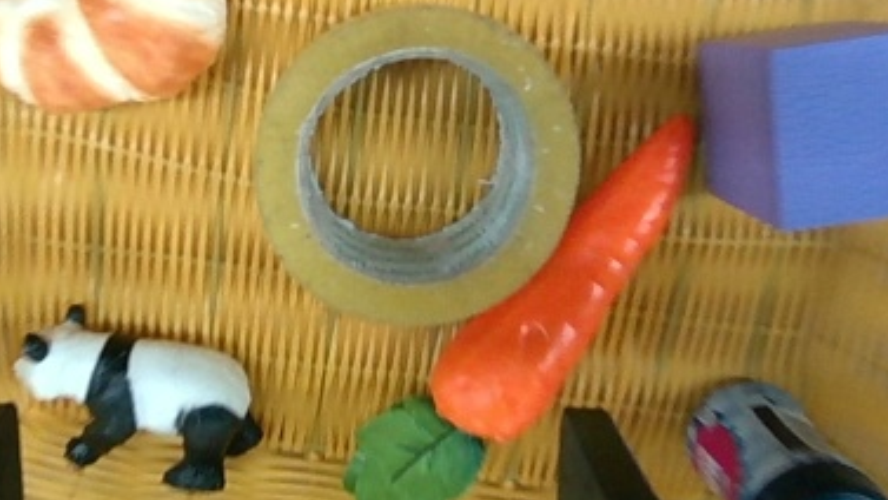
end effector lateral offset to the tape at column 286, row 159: 1 centimetre left.
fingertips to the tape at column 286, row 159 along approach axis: 15 centimetres.
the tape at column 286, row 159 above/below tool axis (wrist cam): 3 centimetres up.
